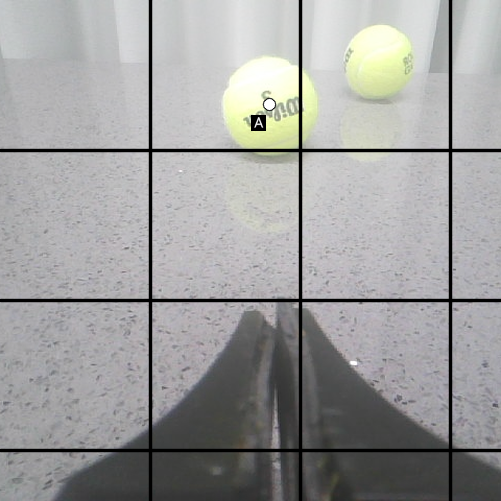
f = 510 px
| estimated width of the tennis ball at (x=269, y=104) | 6.6 cm |
